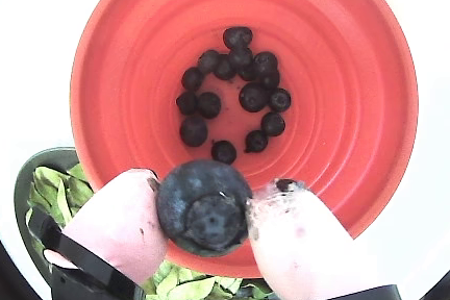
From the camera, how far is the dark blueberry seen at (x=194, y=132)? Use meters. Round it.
Approximately 0.20 m.
